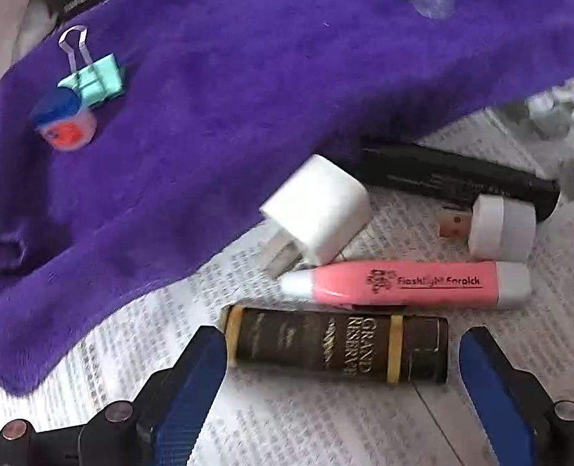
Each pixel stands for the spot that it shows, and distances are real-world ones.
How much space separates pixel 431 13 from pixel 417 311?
0.182 metres

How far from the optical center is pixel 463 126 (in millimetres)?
165

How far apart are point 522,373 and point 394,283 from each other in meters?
0.056

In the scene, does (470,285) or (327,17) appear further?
(327,17)

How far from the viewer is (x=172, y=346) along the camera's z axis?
0.479 ft

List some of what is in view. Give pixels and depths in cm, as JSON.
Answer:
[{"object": "white-capped USB stick", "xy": [497, 221], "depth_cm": 11.8}, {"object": "black pen-like stick", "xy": [452, 177], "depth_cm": 13.4}, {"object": "pink flashlight", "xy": [407, 283], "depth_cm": 12.6}, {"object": "white charger plug", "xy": [318, 212], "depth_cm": 12.9}]

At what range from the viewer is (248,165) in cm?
13.3

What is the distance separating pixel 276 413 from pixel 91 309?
8.7cm

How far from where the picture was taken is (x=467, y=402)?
11.2 centimetres

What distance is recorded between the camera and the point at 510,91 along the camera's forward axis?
0.159 m

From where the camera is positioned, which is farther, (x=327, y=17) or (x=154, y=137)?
(x=327, y=17)

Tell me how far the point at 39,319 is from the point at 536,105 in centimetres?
24.9

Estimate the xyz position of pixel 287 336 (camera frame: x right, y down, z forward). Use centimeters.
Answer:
(0.0, 3.5, 12.8)

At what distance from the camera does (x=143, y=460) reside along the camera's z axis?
2.62 inches

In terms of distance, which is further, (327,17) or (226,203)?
(327,17)

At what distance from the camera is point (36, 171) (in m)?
0.198

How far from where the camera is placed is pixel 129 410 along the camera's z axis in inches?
2.98

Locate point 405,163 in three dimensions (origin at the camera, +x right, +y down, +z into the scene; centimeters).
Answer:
(4.4, -2.6, 14.1)
